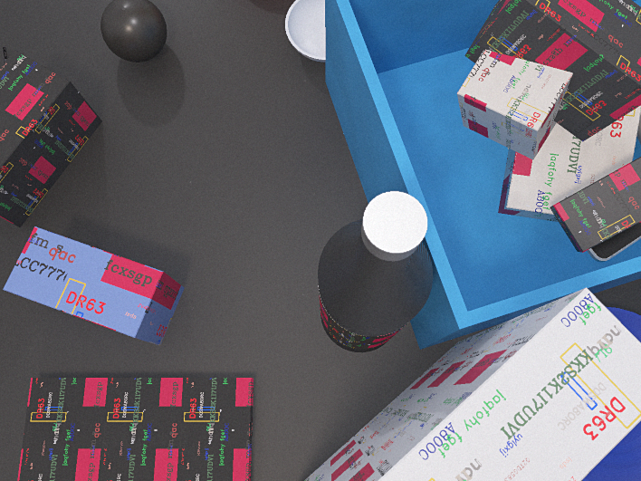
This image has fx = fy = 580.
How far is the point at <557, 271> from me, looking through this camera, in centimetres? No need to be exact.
57 cm
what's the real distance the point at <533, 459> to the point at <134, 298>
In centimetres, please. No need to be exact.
34 cm
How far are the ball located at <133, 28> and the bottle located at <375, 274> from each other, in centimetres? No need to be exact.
41 cm
